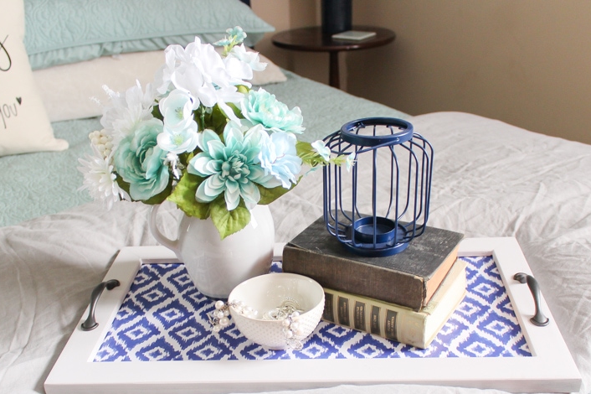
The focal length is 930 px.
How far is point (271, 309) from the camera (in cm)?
113.3
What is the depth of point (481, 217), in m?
1.445
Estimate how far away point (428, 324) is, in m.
1.071
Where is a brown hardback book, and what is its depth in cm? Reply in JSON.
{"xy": [375, 272], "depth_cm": 108.7}
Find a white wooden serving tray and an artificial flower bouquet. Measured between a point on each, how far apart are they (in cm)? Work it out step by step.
White wooden serving tray: pixel (316, 371), depth ~ 105.2 cm
Artificial flower bouquet: pixel (200, 137), depth ~ 106.3 cm
Gap in the image plane ~ 29.8 cm
Depth gap = 106.3 - 105.2 = 1.1 cm
Straight-line distance = sqrt(gap in the image plane**2 + depth gap**2) = sqrt(29.8**2 + 1.1**2) = 29.8 cm
